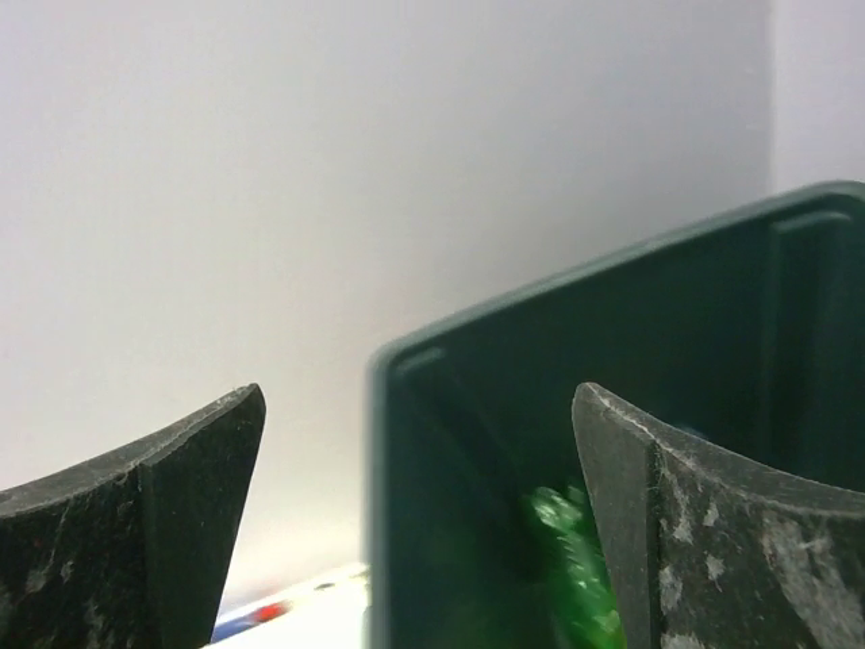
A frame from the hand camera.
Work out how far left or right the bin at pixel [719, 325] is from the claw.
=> From here, 201 mm to the right.
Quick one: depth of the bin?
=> The bin sits about 361 mm away.
